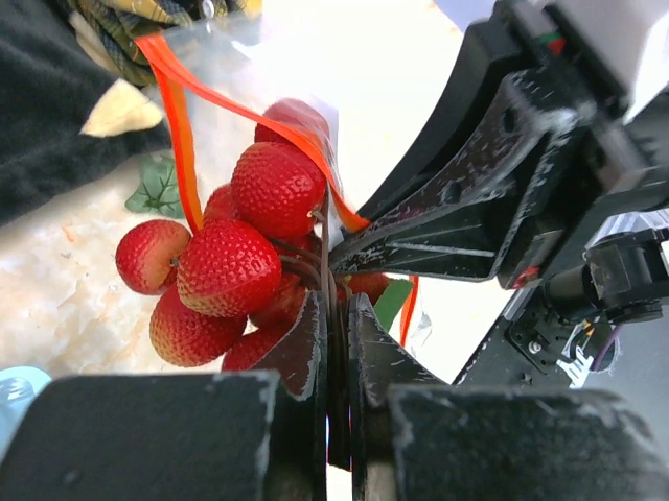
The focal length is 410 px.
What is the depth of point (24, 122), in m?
0.273
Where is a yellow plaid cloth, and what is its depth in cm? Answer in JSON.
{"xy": [119, 21], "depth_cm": 30.4}
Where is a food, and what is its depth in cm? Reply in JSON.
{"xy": [150, 249], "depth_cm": 17.3}
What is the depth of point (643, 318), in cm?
39.6
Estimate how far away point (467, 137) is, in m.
0.147
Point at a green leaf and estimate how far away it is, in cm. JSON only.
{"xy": [389, 305], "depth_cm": 17.0}
